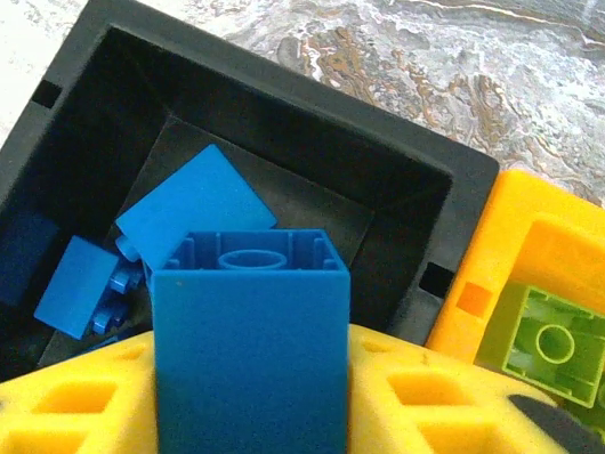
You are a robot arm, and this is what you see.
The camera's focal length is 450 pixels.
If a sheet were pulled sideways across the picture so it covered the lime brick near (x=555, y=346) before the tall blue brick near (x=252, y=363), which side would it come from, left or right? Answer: right
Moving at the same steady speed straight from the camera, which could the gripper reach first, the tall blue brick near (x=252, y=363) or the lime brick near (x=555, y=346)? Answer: the tall blue brick
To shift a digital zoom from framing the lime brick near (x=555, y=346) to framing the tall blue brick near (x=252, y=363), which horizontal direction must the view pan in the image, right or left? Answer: left
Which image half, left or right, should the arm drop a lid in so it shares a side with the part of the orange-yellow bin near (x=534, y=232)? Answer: right
